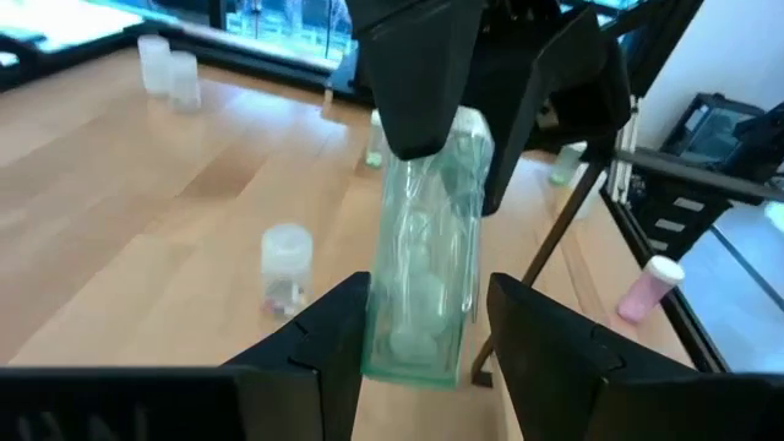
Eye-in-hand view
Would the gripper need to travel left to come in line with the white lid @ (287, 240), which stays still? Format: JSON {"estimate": true}
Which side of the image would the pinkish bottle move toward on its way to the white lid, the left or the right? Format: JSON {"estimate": "left"}
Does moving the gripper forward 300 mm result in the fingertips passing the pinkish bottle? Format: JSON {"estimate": true}
